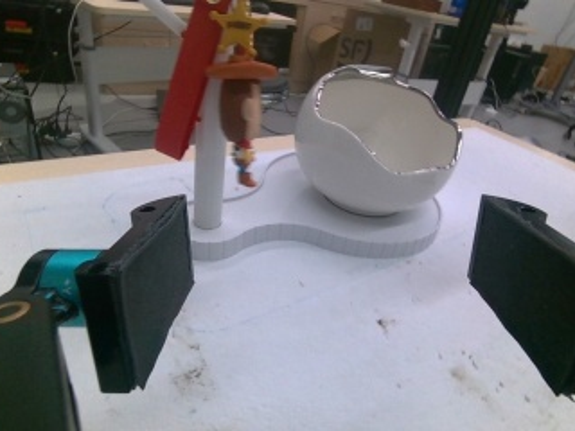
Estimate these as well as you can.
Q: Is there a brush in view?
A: No
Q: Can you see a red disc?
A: No
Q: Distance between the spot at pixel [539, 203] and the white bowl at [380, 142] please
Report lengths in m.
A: Around 0.22 meters, point to point.
